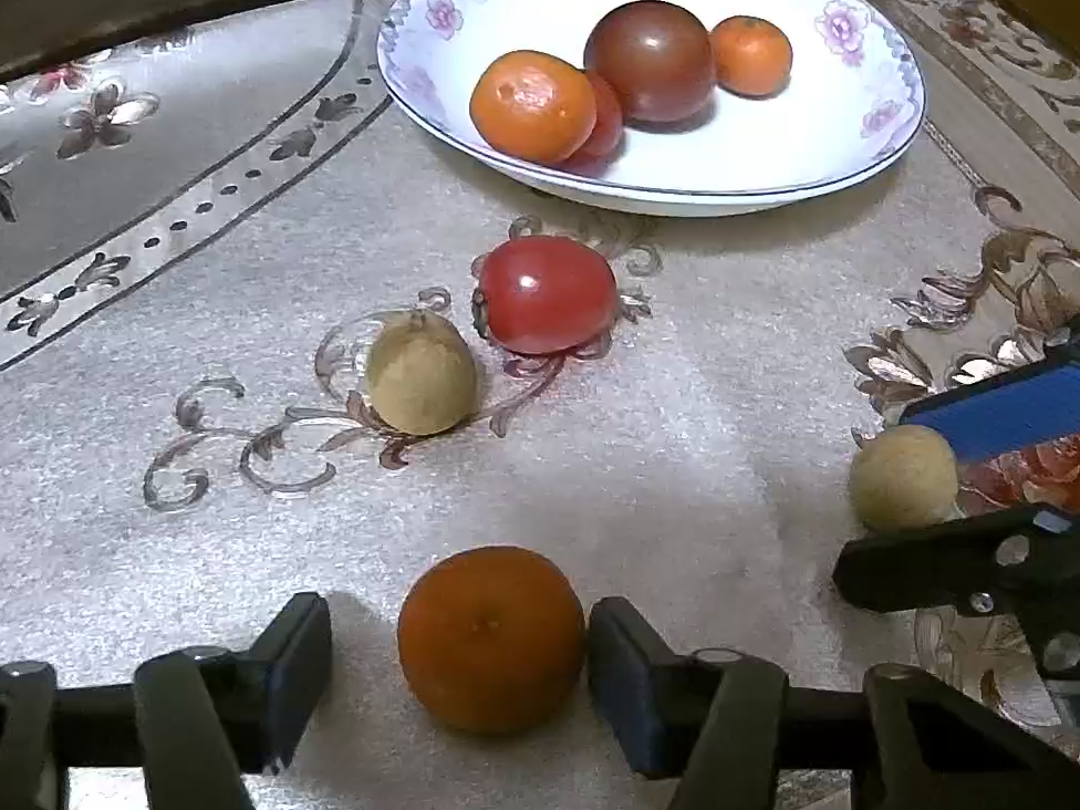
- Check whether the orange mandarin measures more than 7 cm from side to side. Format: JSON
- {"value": false}
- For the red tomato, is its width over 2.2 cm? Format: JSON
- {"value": true}
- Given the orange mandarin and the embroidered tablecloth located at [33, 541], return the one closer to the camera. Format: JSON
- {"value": "orange mandarin"}
